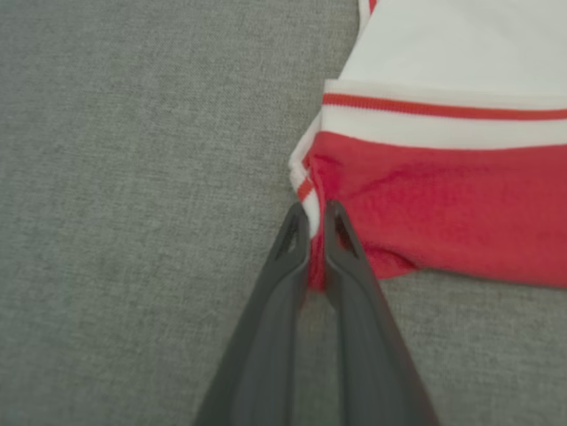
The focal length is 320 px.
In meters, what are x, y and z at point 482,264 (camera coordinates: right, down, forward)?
(0.057, 0.015, 0.090)

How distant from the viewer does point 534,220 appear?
0.09 meters

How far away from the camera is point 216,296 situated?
0.10 metres

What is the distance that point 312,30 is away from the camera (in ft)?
0.42

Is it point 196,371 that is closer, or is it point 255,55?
point 196,371

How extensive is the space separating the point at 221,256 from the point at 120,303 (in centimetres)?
3.4

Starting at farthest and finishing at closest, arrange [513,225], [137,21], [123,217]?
[137,21], [123,217], [513,225]

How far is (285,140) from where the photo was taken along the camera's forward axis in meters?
0.11

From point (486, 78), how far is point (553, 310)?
0.263 feet

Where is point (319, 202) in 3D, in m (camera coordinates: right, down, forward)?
(0.011, -0.003, 0.096)

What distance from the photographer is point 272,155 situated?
111mm

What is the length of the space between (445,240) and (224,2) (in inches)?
5.42

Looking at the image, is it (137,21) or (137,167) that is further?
(137,21)

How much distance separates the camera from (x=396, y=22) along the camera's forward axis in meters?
0.12

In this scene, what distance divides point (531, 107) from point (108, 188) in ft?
0.49

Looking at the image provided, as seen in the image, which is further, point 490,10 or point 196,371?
point 490,10

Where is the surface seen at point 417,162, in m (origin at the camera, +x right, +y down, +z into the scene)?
(0.042, -0.016, 0.098)

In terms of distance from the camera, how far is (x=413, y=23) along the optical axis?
0.396 ft

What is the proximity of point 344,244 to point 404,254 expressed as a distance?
22mm

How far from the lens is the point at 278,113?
11.6 cm

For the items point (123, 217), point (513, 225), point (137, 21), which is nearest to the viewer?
point (513, 225)

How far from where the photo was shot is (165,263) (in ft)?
0.34

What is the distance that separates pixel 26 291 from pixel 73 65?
0.316ft
